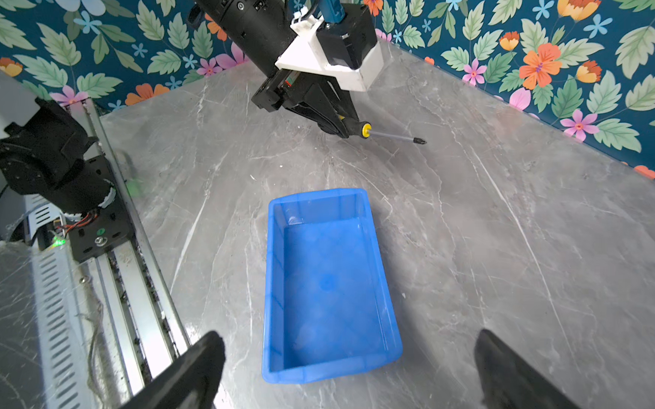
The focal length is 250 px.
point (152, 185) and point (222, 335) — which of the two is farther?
point (152, 185)

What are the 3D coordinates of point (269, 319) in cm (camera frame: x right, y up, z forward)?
(-5.7, -10.9, 26.4)

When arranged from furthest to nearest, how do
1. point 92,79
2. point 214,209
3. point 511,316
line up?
point 92,79, point 214,209, point 511,316

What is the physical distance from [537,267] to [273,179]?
16.34 inches

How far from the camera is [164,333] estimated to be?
0.324 meters

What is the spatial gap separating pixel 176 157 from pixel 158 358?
323 millimetres

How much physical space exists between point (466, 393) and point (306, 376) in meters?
0.176

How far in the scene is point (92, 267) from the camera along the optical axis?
14.73 inches

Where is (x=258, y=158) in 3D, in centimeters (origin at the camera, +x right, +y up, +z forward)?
(-12.7, 8.1, 48.0)

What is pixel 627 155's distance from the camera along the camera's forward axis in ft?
1.404

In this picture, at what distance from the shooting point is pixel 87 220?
16.03 inches

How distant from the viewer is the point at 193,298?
0.344 metres

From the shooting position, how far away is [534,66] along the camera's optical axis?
0.481 metres

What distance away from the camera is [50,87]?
58.8cm

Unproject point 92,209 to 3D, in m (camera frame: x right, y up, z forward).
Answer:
(-0.356, -0.007, 0.409)

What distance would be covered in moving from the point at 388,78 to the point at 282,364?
0.596 metres

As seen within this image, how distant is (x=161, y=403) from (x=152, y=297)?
34.1 centimetres

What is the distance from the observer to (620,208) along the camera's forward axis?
370 millimetres

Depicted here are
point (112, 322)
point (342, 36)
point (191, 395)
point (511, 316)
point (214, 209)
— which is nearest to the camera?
point (191, 395)

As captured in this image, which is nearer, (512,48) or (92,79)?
(512,48)

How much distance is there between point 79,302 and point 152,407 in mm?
396

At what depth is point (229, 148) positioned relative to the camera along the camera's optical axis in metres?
0.499

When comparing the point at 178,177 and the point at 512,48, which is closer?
the point at 178,177
